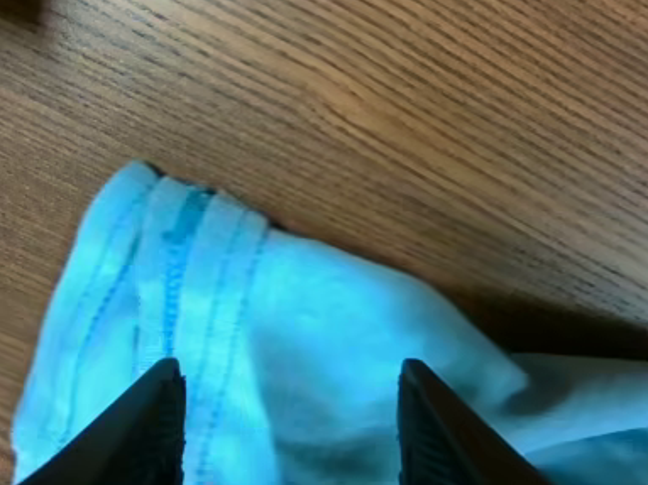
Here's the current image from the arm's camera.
Project the fingertip-to-blue cloth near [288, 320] vector onto the approach axis: how long is it (centimeters)? Reply in plain English.
Answer:
The remaining forward travel before the fingers are even with the blue cloth is 4cm.
